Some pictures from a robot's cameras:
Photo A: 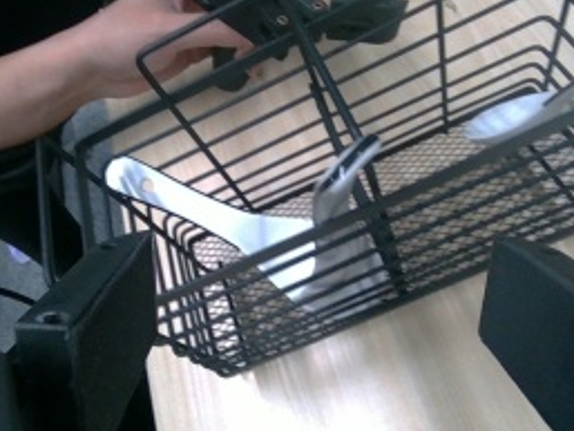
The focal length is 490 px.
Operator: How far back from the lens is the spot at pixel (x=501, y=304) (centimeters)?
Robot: 9.5 centimeters
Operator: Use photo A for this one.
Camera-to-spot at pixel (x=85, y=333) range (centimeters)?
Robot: 6.6 centimeters
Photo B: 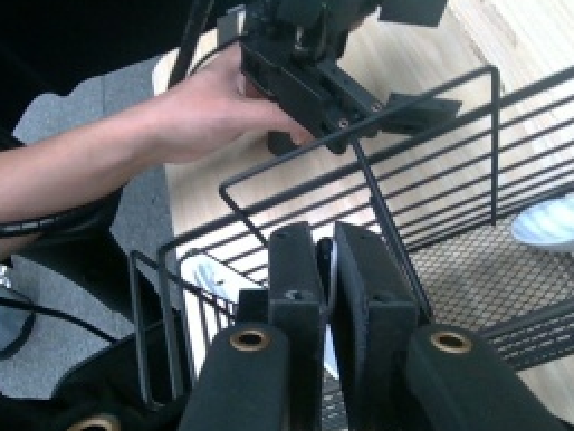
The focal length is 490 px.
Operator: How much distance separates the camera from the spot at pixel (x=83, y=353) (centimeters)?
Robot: 114.6 centimeters
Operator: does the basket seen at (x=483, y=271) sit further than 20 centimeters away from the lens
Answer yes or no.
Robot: yes
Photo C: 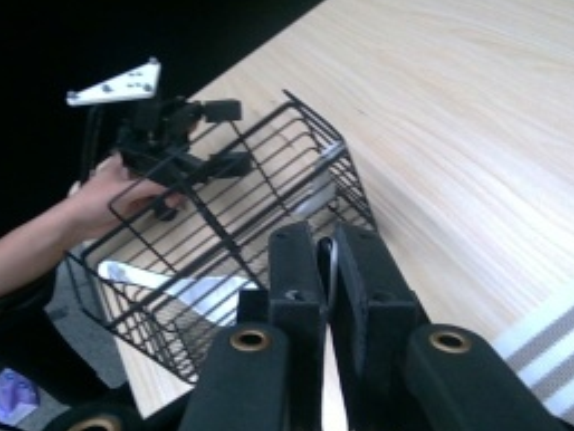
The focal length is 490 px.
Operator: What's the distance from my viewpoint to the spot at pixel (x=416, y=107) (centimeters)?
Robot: 50.1 centimeters
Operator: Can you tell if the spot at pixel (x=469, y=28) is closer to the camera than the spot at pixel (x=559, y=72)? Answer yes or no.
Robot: no
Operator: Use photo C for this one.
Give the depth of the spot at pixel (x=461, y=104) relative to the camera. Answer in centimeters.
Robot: 48.4 centimeters
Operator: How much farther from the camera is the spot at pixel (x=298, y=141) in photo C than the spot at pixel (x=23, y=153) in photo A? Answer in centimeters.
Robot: 20.1 centimeters
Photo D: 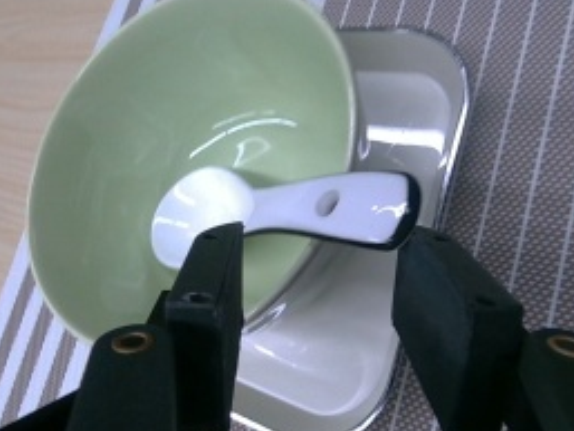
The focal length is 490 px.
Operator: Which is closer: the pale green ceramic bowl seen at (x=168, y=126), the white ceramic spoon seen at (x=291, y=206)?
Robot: the white ceramic spoon
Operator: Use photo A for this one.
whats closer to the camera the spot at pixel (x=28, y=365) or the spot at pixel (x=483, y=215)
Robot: the spot at pixel (x=28, y=365)
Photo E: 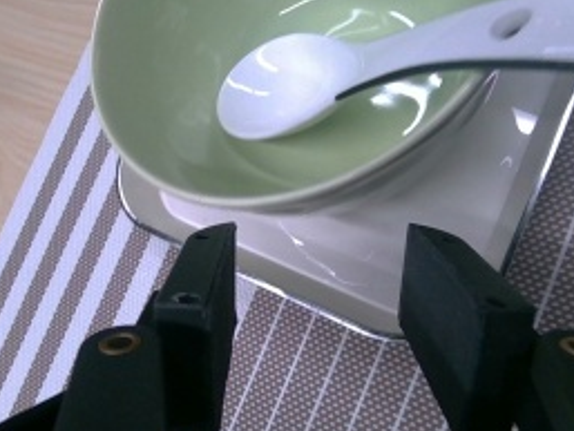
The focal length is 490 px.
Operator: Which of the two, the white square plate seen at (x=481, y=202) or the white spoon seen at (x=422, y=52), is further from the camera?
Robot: the white square plate
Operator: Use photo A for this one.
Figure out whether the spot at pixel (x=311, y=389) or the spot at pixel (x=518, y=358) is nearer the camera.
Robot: the spot at pixel (x=518, y=358)
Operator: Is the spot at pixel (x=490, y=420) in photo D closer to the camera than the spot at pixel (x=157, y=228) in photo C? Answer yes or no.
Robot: yes
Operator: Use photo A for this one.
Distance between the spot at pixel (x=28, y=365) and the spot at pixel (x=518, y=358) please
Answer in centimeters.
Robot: 8.1 centimeters
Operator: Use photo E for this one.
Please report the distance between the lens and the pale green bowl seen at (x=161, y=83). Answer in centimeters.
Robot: 15.9 centimeters
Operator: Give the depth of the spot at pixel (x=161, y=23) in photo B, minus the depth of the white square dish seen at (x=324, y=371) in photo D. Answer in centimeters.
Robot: 108.0 centimeters
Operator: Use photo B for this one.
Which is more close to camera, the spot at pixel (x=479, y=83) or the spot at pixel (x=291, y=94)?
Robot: the spot at pixel (x=291, y=94)
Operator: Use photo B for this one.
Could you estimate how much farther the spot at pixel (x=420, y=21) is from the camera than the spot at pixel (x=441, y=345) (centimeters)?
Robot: 25.6 centimeters
